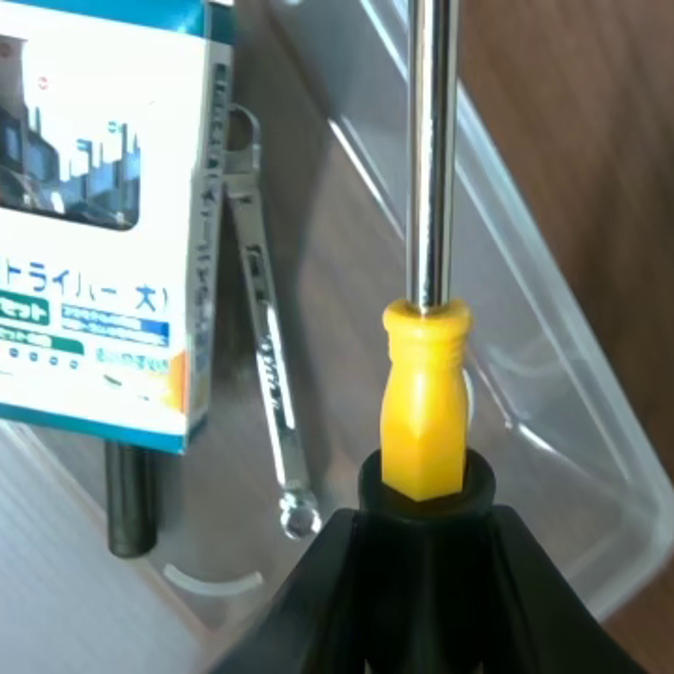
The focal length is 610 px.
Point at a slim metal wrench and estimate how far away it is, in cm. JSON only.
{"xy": [259, 319], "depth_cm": 23.7}
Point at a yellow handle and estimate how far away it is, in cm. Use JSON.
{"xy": [424, 403], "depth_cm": 8.0}
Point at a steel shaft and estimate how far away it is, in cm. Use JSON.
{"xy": [431, 150], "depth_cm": 7.2}
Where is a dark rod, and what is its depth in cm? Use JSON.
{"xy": [131, 497], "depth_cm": 22.6}
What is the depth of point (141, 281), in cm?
17.4
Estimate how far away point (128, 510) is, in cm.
22.6
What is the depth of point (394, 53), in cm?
23.2
